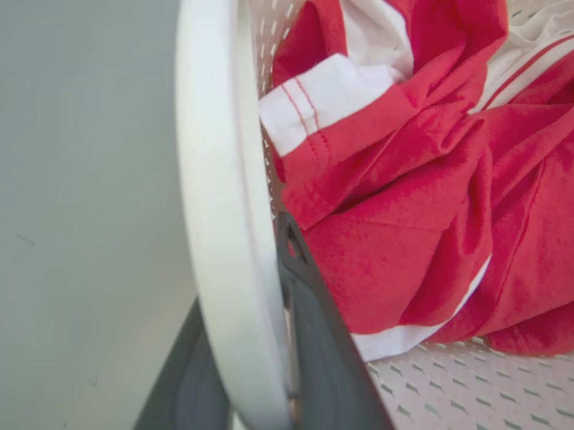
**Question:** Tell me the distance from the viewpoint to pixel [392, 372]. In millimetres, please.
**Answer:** 137 mm

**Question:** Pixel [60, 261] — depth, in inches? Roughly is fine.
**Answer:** 7 in

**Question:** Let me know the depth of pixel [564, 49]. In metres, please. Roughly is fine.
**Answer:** 0.14 m

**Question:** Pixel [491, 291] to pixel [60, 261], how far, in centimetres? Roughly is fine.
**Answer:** 23 cm

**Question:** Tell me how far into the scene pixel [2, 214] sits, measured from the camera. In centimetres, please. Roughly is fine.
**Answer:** 16 cm

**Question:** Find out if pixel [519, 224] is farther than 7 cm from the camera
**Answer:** yes

